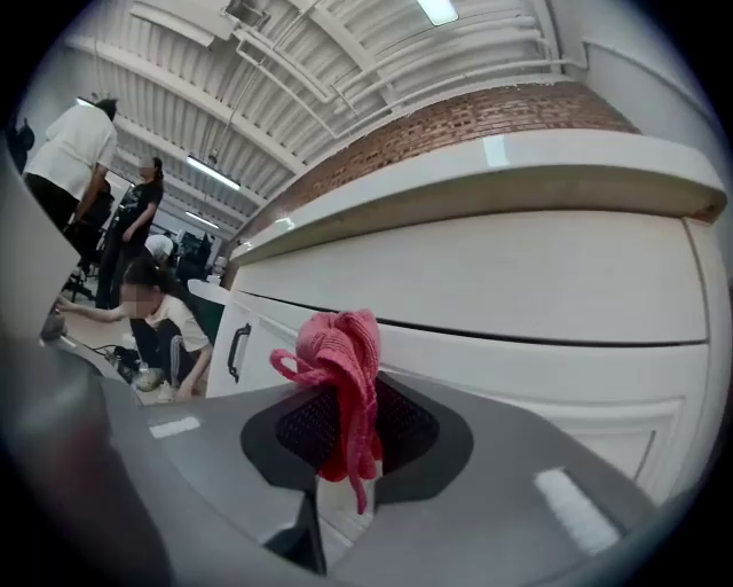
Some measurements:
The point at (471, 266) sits 120 millimeters from the camera.
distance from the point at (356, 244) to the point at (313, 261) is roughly 85 millimeters
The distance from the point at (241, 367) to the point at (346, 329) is 357 millimeters.
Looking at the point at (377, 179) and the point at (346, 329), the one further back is the point at (377, 179).
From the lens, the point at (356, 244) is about 208 millimeters away.
